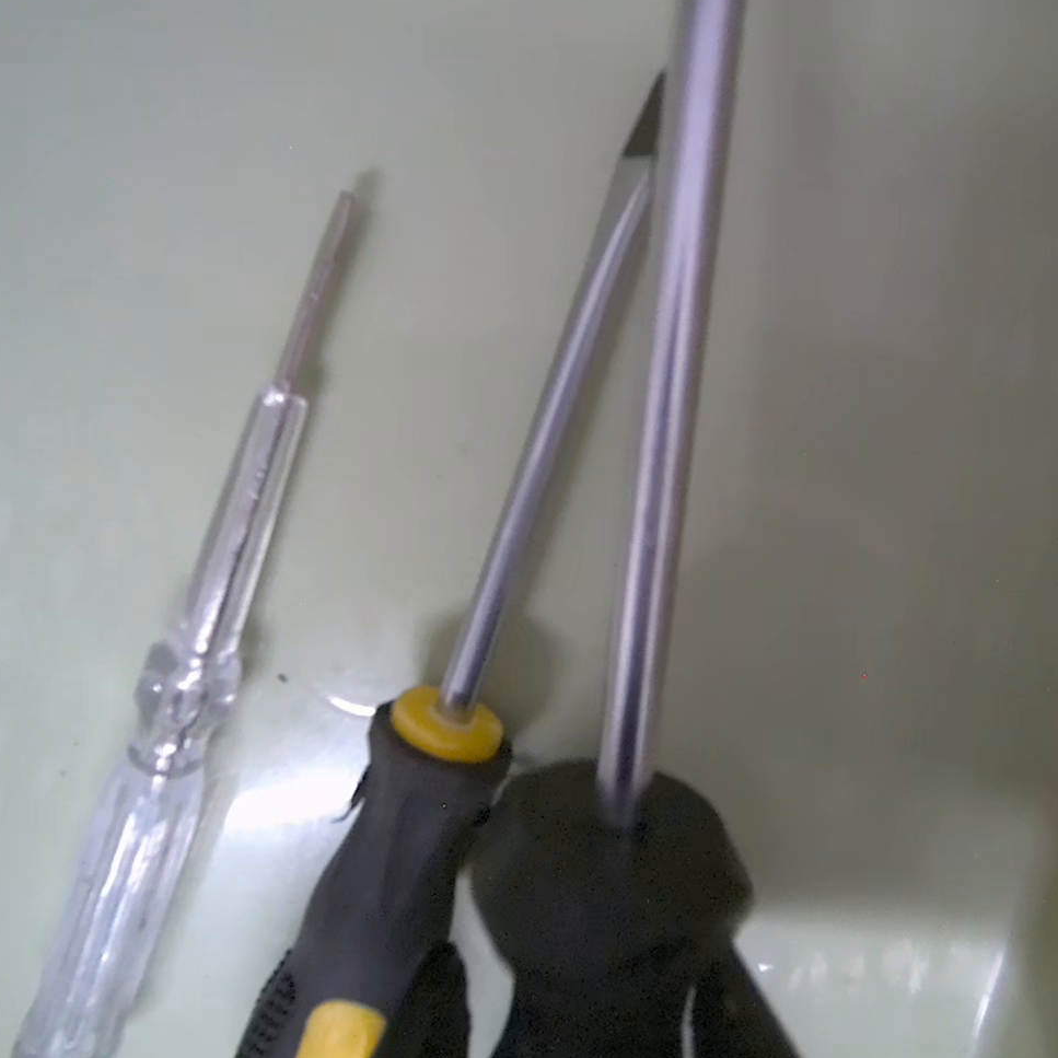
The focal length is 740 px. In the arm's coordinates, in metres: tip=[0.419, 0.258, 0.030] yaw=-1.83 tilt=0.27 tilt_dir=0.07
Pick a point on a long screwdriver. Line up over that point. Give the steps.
Long screwdriver: at (371, 960)
Where the gripper would land: (602, 993)
Error right in the picture ~ -0.028 m
Error up in the picture ~ 0.007 m
Picture right, in the arm's axes = (cos(yaw), sin(yaw)) = (cos(-1.83), sin(-1.83)) = (-0.256, -0.967)
Picture up, in the arm's axes = (-sin(yaw), cos(yaw)) = (0.967, -0.256)
Move = error right * picture right + error up * picture up = -0.028 * (-0.256, -0.967) + 0.007 * (0.967, -0.256) = (0.014, 0.025) m
Goal = tip + move = (0.419, 0.258) + (0.014, 0.025) = (0.433, 0.283) m
Distance to move = sqrt(0.014**2 + 0.025**2) = 0.029 m
Already lined up (within 0.02 m)? 0.029 >= 0.02, so no
